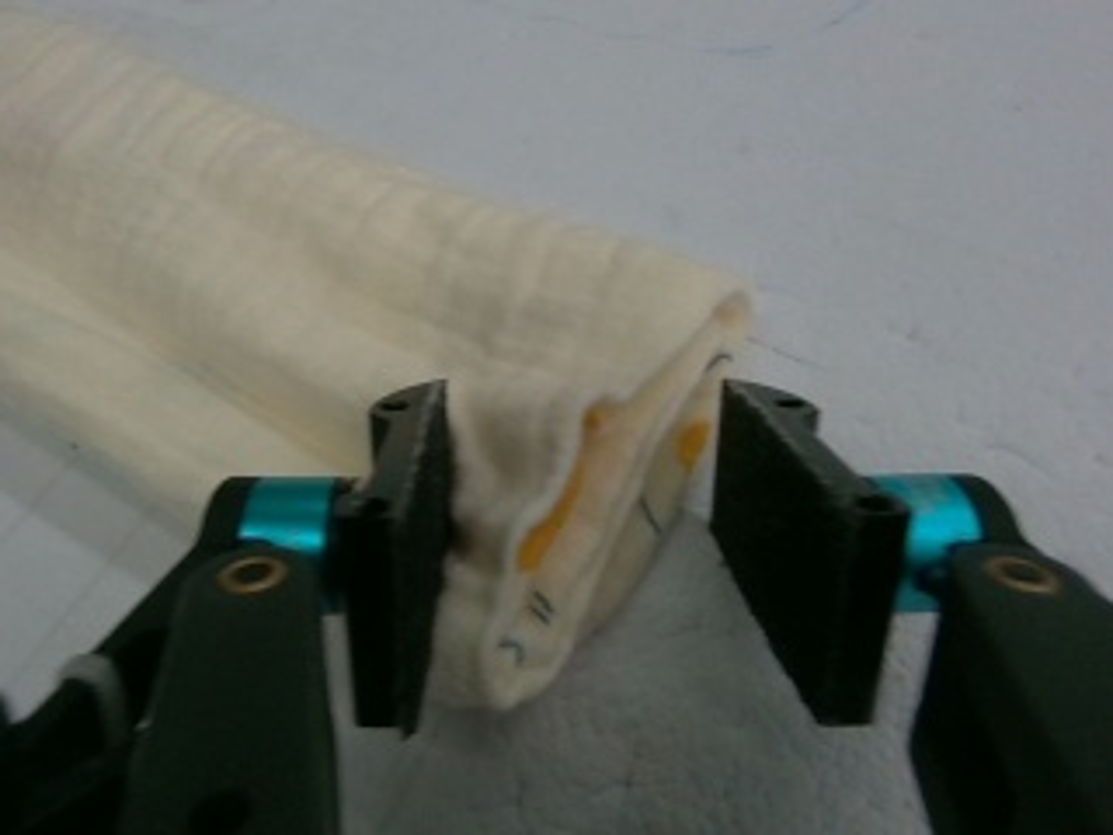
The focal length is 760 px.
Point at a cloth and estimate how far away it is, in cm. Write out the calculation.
Location: (151, 262)
Edges: (138, 489), (279, 119)
Span in the image = √((279 − 138)² + (489 − 119)²) = 396 px
True span ≈ 6.5 cm
Distance = focal length × true span ÷ span in the image = 760 × 6.5 ÷ 396 = 12.5 cm
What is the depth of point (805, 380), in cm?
11.8
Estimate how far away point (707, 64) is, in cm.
15.6
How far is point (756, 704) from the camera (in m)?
0.096
